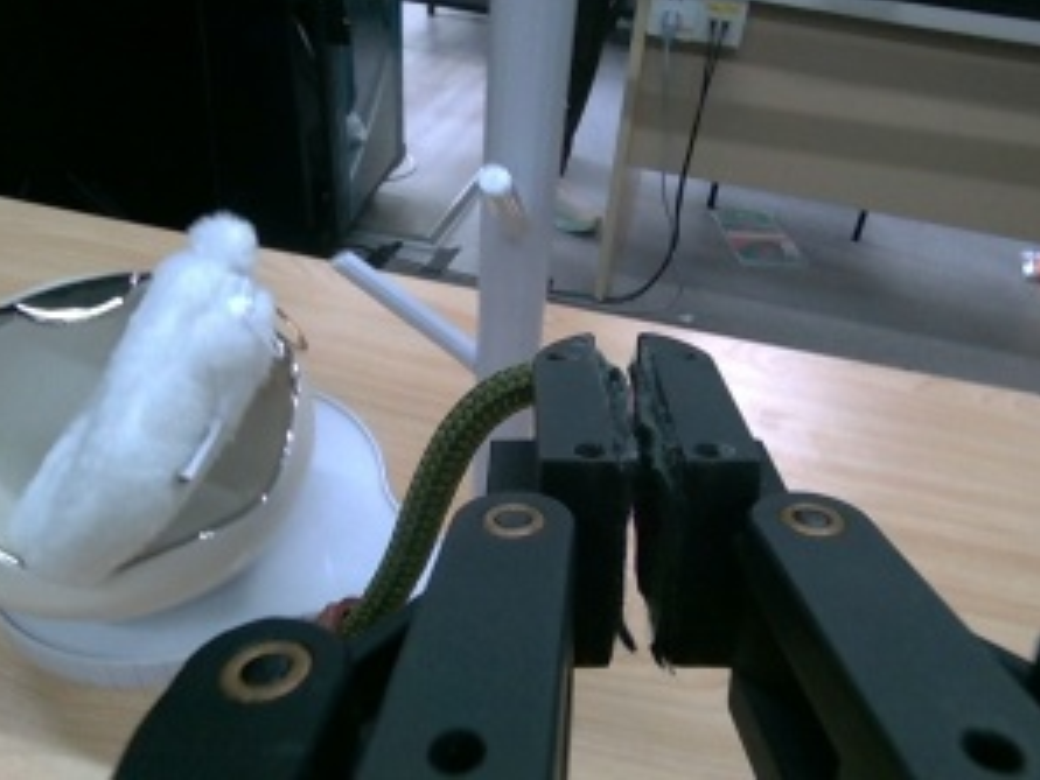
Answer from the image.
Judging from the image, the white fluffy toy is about 12.1 cm long.
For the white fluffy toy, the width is 4.0 cm.
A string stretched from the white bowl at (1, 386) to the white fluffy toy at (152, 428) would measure 12.5 cm.
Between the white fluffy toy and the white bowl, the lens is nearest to the white fluffy toy.
